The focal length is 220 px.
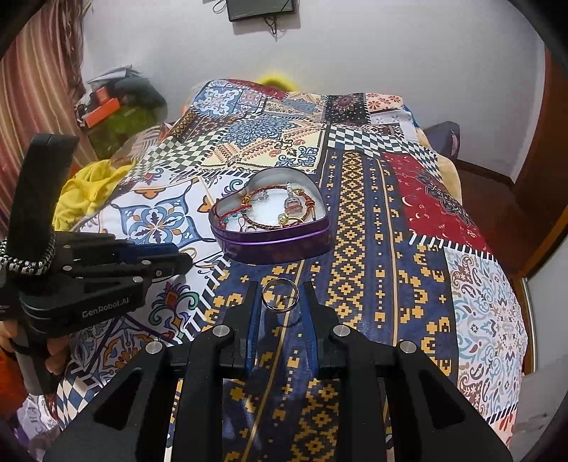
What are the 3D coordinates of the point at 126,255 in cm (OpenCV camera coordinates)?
(-12.6, 1.7, 15.2)

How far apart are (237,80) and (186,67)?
0.962 meters

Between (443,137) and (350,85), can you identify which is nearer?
(443,137)

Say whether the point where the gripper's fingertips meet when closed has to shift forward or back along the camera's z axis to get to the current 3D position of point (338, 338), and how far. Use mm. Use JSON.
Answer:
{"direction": "back", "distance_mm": 56}

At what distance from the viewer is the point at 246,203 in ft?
0.661

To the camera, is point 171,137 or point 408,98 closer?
point 171,137

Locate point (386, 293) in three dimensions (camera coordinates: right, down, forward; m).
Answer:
(0.076, 0.041, 0.136)

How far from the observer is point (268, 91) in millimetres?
650

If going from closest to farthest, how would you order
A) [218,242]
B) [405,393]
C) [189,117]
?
[405,393] → [218,242] → [189,117]

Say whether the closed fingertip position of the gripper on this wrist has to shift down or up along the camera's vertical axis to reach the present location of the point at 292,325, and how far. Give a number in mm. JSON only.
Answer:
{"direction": "down", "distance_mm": 22}

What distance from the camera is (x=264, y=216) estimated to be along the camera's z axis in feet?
0.615

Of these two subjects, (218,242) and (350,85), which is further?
(350,85)

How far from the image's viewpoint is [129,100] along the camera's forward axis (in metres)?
1.116

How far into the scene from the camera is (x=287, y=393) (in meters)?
0.106

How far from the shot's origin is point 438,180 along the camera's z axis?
0.305 metres

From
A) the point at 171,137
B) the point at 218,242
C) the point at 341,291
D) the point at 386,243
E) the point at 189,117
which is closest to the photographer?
the point at 341,291

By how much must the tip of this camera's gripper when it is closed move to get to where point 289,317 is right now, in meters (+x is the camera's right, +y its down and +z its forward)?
(0.007, 0.019, 0.010)

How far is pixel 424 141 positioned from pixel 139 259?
2.178ft

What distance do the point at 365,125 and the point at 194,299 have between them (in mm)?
617

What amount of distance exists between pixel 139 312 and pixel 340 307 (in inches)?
6.30

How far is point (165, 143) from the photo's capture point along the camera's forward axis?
451 millimetres

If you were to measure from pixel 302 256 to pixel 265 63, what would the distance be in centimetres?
142.1

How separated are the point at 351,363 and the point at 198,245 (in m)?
0.179

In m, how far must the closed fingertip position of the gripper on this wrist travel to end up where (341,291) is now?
0.047

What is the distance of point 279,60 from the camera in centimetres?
103.7

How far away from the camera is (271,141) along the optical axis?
0.300 m

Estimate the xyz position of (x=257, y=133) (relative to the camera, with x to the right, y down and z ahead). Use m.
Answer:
(-0.030, -0.161, 0.321)
